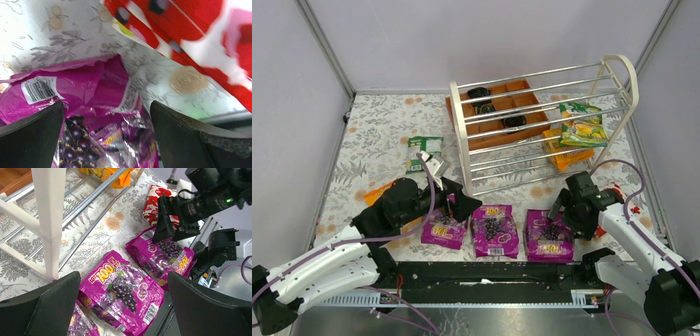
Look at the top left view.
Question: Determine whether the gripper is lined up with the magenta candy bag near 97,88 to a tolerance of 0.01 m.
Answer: no

